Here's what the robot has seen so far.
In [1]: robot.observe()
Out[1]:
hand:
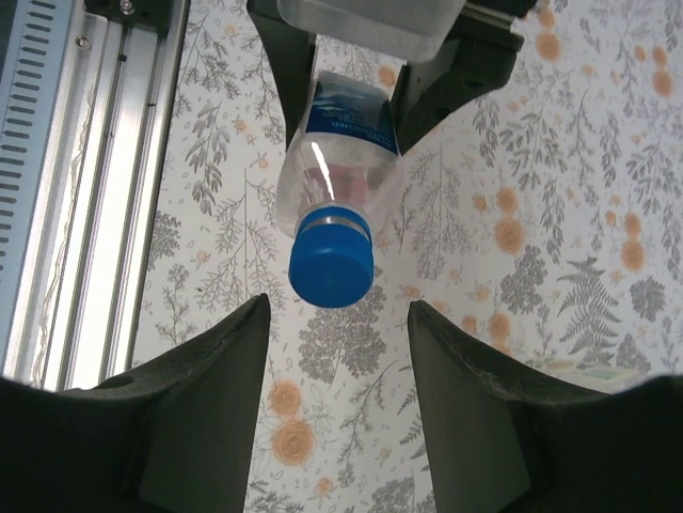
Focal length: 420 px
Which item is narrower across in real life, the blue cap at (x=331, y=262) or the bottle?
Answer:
the blue cap
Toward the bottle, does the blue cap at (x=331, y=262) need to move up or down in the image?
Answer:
up
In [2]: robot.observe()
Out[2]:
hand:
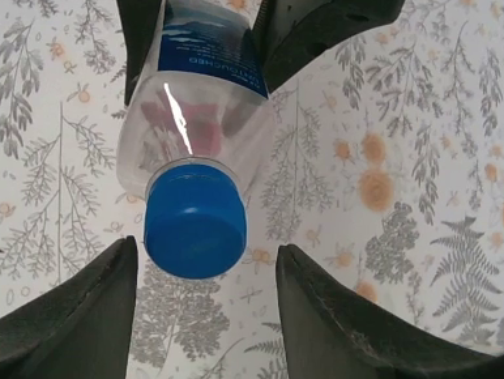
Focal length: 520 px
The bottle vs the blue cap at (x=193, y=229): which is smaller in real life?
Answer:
the blue cap
